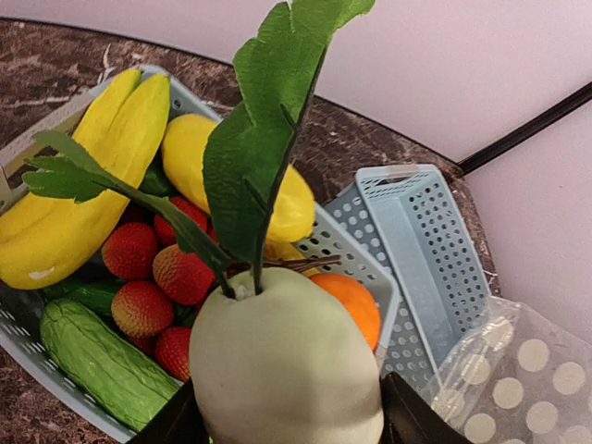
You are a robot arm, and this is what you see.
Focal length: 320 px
Between the spot at pixel (359, 411) and the spot at pixel (547, 288), which is nearer the lens?
Answer:
The spot at pixel (359, 411)
please estimate depth for the spot at pixel (515, 338)
(Unit: mm)
Answer:
Roughly 214 millimeters
between the spot at pixel (529, 353) and the spot at pixel (557, 126) which is further from camera
Answer:
The spot at pixel (557, 126)
